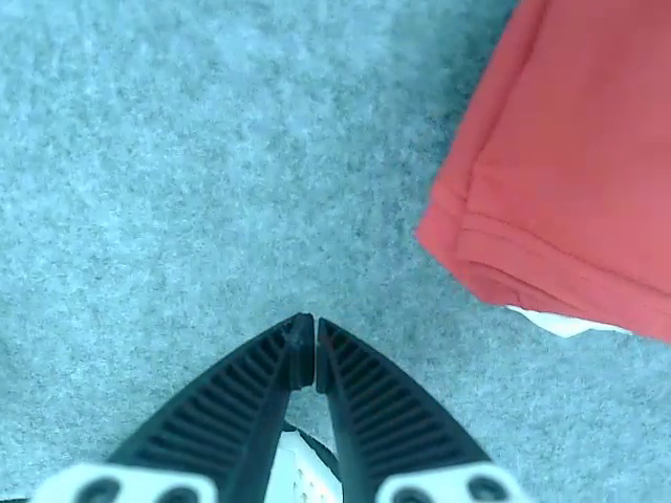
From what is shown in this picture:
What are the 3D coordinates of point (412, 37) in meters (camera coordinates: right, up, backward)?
(0.028, 0.091, -0.201)

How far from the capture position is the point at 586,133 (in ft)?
0.503

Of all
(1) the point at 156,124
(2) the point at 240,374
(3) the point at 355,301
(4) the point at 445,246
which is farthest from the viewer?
(3) the point at 355,301

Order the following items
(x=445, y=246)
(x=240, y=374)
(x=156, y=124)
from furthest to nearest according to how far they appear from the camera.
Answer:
(x=156, y=124) → (x=445, y=246) → (x=240, y=374)

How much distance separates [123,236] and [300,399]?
0.408 feet

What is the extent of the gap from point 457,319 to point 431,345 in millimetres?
20

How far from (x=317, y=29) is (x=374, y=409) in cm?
16.3

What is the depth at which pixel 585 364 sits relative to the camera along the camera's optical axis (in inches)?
10.14

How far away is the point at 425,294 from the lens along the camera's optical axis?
24.1cm

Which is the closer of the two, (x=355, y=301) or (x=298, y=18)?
(x=298, y=18)

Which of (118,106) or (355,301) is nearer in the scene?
(118,106)

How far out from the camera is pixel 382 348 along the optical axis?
0.830ft

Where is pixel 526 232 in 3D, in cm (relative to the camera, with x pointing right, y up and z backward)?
(6.5, 0.7, -17.0)

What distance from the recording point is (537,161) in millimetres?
164

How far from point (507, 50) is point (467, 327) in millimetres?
135

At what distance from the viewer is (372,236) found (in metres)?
0.231

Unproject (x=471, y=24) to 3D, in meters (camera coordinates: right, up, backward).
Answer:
(0.052, 0.095, -0.199)

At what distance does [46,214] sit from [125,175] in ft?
0.145

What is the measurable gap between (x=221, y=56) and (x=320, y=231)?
0.088 metres

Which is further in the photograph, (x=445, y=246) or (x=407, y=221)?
(x=407, y=221)

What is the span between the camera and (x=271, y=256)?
0.233 m

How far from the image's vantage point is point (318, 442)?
268mm

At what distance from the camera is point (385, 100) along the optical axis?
0.209 m
